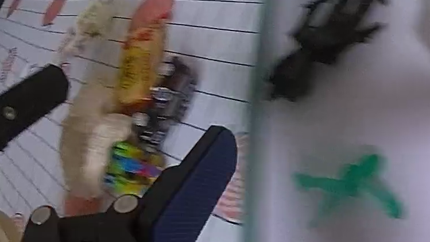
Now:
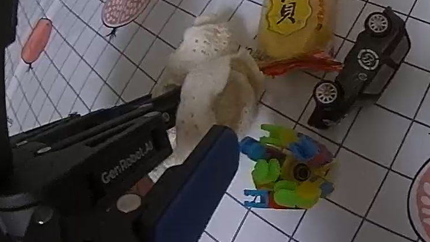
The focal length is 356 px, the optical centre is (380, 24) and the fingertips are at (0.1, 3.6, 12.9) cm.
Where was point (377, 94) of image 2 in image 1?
[173, 115]
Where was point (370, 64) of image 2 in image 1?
[165, 96]
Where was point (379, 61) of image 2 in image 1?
[172, 94]
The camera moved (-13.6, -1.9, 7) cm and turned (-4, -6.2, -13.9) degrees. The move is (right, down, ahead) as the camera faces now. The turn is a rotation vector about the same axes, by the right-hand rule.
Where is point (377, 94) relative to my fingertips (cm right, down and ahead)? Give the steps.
Match in image 1: (173, 115)
Lens distortion: too large to triangulate
Depth ≈ 17.3 cm
Right of the camera = (x − centre x) × depth ÷ focal length = (377 − 380) × 17.3 ÷ 356 = -0.1 cm
Down from the camera = (y − centre y) × depth ÷ focal length = (94 − 24) × 17.3 ÷ 356 = 3.4 cm
From the fingertips = (right, down, depth) − fingertips = (-0.1, 3.4, 17.3) − (0.1, 3.6, 12.9) = (-0.2, -0.2, 4.4) cm
Between the fingers? no
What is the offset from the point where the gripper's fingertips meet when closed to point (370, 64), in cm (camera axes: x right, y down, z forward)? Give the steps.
Match in image 1: (165, 96)
Lens distortion: too large to triangulate
Depth ≈ 17.1 cm
Right of the camera = (x − centre x) × depth ÷ focal length = (370 − 380) × 17.1 ÷ 356 = -0.5 cm
Down from the camera = (y − centre y) × depth ÷ focal length = (64 − 24) × 17.1 ÷ 356 = 1.9 cm
From the fingertips = (right, down, depth) − fingertips = (-0.5, 1.9, 17.1) − (0.1, 3.6, 12.9) = (-0.6, -1.7, 4.2) cm
Between the fingers? no
